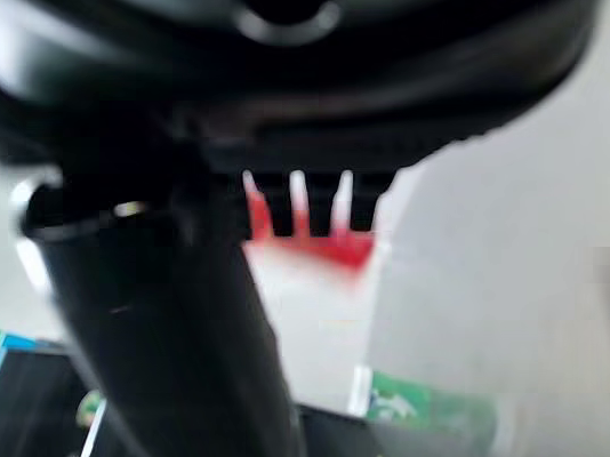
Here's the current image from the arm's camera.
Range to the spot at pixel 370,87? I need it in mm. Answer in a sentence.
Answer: From the viewpoint of this photo, the spot at pixel 370,87 is 48 mm away.
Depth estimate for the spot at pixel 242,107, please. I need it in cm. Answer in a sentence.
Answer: The depth of the spot at pixel 242,107 is 5.0 cm.
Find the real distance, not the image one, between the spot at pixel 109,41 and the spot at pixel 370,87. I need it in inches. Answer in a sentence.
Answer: Taking depth into account, the spot at pixel 109,41 and the spot at pixel 370,87 are 1.3 in apart.
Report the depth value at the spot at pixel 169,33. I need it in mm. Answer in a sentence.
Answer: Measured from the camera, the spot at pixel 169,33 is 45 mm away.
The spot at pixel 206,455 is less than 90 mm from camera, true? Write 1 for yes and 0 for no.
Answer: 1
